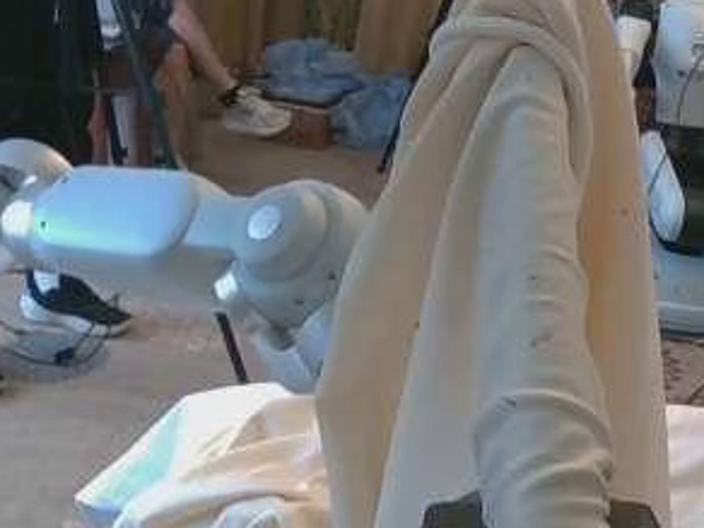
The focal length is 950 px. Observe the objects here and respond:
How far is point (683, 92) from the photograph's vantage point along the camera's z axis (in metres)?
2.721

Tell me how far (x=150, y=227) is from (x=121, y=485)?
367 millimetres

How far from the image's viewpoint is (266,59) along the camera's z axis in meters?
4.609

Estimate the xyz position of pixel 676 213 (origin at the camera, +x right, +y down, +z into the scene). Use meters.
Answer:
(0.898, -0.143, 2.532)

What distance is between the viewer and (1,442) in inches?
75.53

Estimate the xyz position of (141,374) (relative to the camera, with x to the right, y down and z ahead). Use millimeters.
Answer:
(-468, 252, 2207)

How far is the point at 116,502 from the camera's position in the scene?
0.886 meters

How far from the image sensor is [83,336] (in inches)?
90.30

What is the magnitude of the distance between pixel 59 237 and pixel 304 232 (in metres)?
0.177

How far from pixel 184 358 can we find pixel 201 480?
1548mm

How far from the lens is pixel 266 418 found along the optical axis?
0.871 meters

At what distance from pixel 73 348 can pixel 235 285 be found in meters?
1.737

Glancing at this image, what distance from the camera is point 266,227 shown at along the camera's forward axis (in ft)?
1.920

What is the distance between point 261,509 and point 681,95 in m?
2.373

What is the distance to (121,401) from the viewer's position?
6.879 ft

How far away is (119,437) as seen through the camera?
77.22 inches

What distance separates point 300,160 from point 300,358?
3.537 metres

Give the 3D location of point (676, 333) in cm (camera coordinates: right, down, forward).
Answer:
(95.8, 20.5, 269.0)
